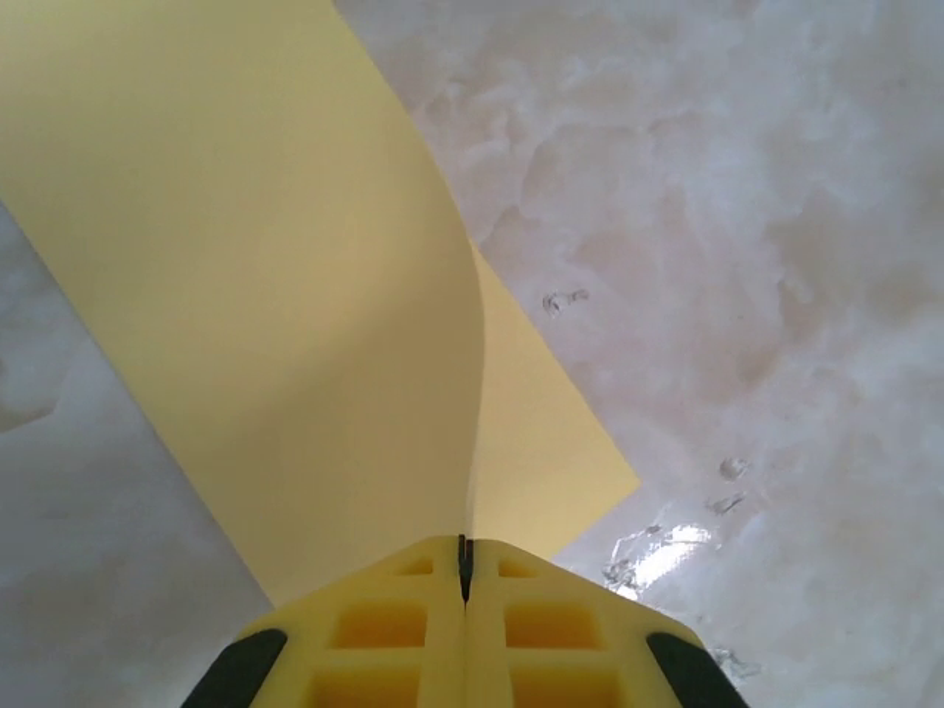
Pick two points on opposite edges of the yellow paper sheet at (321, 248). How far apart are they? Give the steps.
Physical size ≈ 10.2 cm
Endpoints: (124, 379), (436, 172)
Apparent size = √((436 − 124)² + (379 − 172)²) = 374 px
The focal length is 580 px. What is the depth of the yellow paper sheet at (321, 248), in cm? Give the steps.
Depth = focal length × physical size / apparent size = 580 × 10.2 / 374 = 15.8 cm
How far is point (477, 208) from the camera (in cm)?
16.9
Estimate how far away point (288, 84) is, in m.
0.166
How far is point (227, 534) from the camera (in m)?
0.147
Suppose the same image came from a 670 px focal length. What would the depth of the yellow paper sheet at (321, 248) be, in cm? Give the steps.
Depth = focal length × physical size / apparent size = 670 × 10.2 / 374 = 18.3 cm
